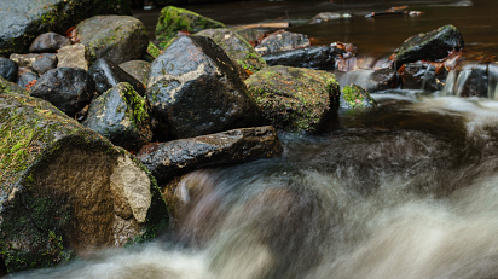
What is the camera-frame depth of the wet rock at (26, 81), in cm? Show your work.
Opposite edges: (32, 71), (23, 87)
Actual size across the view ≈ 25.6 cm
Size in the image = √((32 − 23)² + (87 − 71)²) = 18 px
Focal length ≈ 500 px
Depth = focal length × actual size ÷ size in the image = 500 × 25.6 ÷ 18 = 711.1 cm
